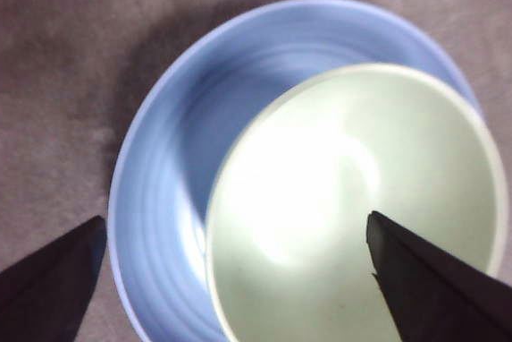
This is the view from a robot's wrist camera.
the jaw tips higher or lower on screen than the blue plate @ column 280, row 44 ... lower
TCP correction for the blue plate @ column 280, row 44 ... right 0.8 inches, up 1.6 inches
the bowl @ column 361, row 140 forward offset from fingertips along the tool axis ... 3.6 inches
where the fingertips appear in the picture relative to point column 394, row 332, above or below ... above
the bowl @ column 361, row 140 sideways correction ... right 2.5 inches
